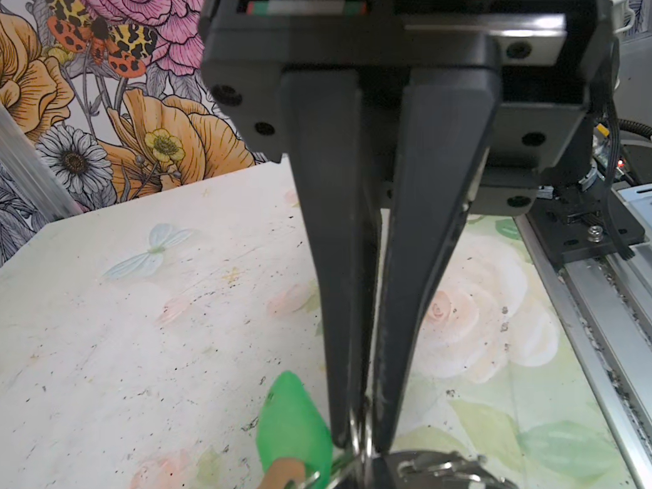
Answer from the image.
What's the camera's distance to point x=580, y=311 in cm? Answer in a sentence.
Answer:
The distance between the camera and point x=580, y=311 comes out to 28.3 centimetres.
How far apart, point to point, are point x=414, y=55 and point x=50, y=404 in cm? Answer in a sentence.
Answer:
A string stretched from point x=414, y=55 to point x=50, y=404 would measure 43.5 centimetres.
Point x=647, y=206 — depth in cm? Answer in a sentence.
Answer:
The depth of point x=647, y=206 is 32.0 centimetres.
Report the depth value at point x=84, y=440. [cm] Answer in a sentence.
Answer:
The distance between the camera and point x=84, y=440 comes out to 34.7 centimetres.
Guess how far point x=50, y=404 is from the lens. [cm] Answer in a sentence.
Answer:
The z-distance from the camera to point x=50, y=404 is 39.6 centimetres.
